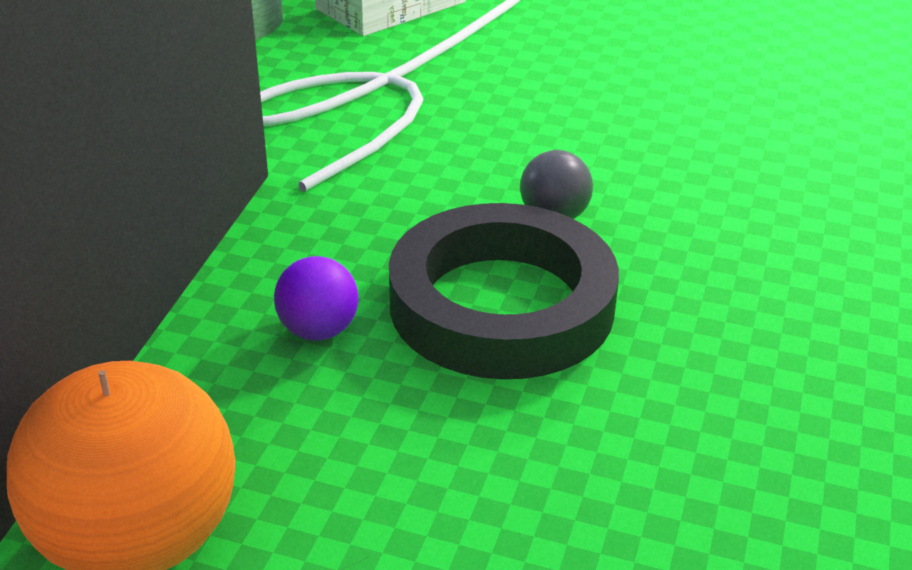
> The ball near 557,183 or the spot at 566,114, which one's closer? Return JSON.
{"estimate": "ball near 557,183"}
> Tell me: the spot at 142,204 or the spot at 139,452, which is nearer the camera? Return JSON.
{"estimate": "spot at 139,452"}
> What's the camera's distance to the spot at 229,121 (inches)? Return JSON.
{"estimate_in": 24.2}
